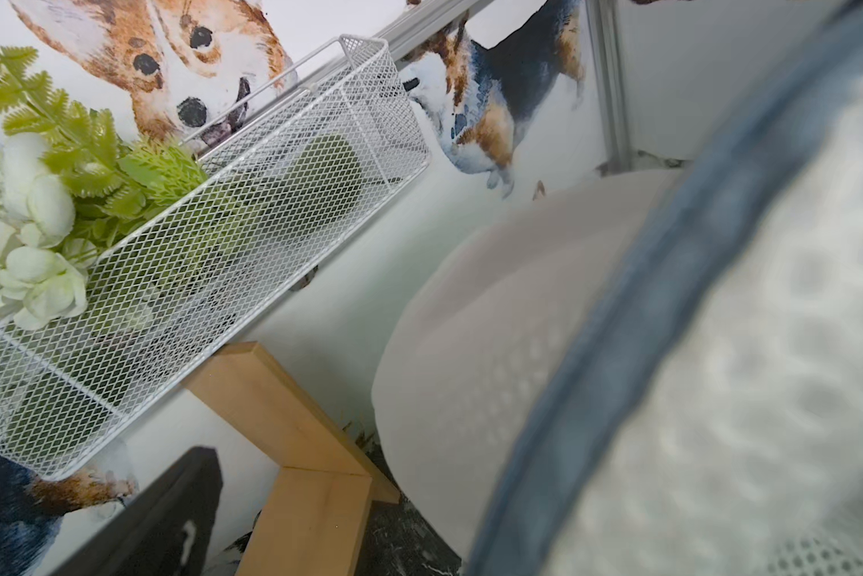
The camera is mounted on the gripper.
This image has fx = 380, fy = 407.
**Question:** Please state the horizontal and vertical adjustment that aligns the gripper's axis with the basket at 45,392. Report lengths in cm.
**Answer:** 22.0cm left, 9.8cm down

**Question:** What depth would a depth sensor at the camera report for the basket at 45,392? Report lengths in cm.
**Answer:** 24.4cm

